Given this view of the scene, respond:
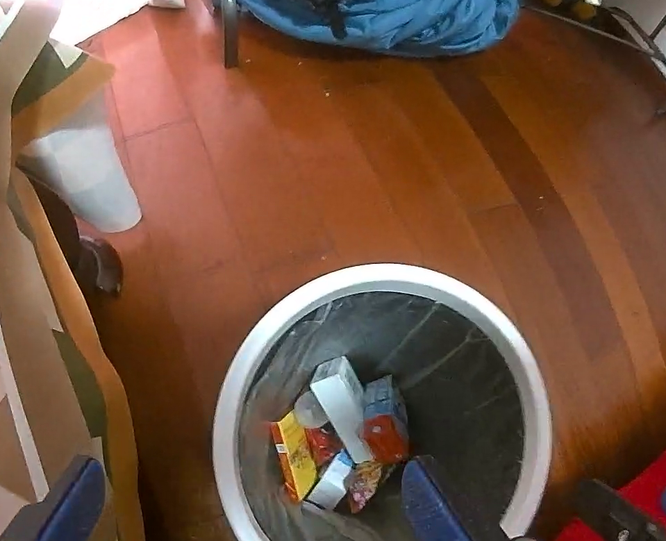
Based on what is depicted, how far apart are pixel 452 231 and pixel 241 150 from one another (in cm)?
35.6

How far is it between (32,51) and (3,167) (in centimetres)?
12.5

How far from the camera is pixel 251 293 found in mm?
568

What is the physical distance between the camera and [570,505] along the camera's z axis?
535 millimetres

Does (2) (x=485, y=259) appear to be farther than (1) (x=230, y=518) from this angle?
Yes

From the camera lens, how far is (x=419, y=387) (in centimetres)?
43.1

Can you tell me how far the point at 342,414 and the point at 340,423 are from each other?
1.2cm

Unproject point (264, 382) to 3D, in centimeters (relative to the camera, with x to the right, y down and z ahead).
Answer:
(-4.8, 8.0, 29.5)

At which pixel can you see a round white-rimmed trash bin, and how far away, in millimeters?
[530, 372], 300 millimeters

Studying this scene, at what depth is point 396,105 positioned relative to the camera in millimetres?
755

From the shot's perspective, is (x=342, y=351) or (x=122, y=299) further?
(x=122, y=299)

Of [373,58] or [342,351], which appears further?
[373,58]

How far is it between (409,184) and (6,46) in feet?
1.925

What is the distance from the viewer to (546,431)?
28.4 centimetres

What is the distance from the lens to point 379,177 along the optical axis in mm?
680

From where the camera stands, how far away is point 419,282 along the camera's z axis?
310mm

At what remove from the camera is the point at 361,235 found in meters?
0.631

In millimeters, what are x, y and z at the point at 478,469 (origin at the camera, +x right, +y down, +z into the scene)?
(134, 165, 329)
